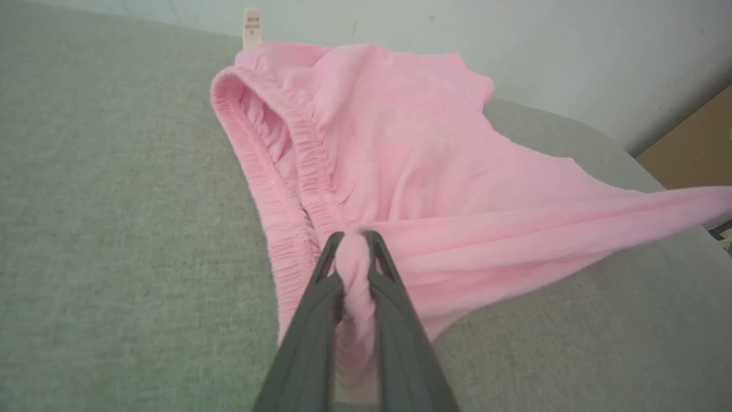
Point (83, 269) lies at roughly 10.9 cm from the camera.
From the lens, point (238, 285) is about 12.4 cm away.
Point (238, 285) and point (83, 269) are 6.0 cm apart.
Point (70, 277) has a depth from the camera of 10.6 cm.
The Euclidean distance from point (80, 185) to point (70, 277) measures 4.7 cm.
